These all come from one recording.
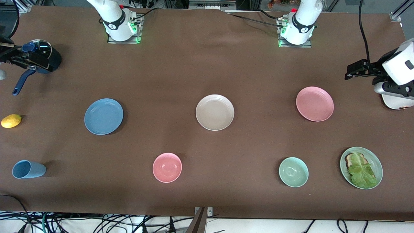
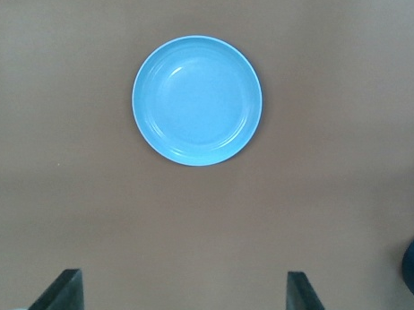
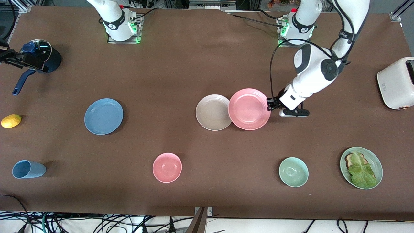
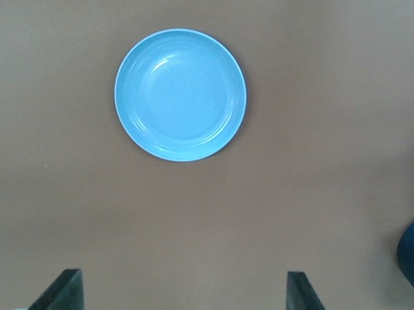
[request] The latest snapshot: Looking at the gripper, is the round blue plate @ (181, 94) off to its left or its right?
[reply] Left
